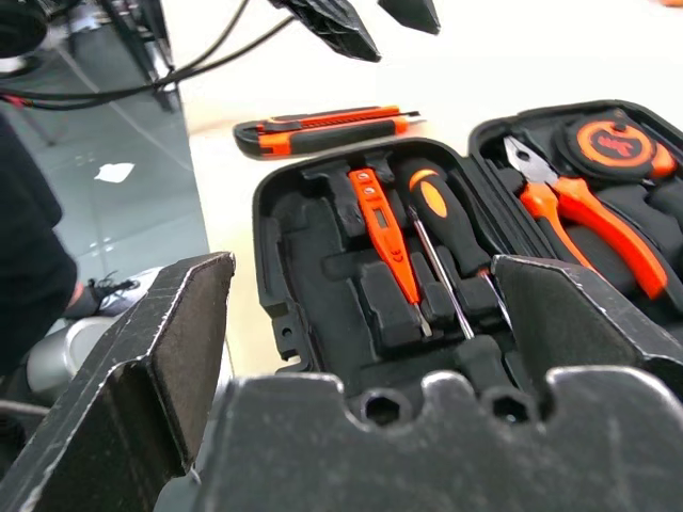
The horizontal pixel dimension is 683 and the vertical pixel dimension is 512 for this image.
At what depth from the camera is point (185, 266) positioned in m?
0.079

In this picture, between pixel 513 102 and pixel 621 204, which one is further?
pixel 513 102

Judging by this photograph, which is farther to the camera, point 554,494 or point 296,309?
point 296,309

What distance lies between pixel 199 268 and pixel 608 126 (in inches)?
12.20

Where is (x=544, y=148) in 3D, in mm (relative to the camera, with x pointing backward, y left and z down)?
(-287, -142, -71)

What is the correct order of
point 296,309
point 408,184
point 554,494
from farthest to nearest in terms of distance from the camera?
point 408,184, point 296,309, point 554,494

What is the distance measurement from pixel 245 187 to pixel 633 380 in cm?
28.8

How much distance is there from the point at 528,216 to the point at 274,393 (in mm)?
229

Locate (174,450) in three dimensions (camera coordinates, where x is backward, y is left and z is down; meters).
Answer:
(-0.065, 0.025, 0.031)

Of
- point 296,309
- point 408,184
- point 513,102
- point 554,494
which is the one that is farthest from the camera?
point 513,102

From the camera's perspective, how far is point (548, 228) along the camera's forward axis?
241mm

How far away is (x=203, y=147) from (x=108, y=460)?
322 millimetres

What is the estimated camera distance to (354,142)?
33.3 cm

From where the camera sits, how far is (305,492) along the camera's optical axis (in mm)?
41

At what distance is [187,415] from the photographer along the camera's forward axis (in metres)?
0.066

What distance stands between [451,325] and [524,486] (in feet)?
0.604

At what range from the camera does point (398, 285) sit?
9.15 inches

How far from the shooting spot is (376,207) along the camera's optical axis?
10.35 inches

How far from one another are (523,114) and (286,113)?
18.7 cm

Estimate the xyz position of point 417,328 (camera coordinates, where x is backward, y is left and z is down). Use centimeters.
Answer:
(-21.6, -4.1, 3.8)

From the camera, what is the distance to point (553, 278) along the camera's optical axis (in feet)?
0.254

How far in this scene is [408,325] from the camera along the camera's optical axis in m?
0.215

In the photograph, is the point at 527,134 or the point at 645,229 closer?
the point at 645,229
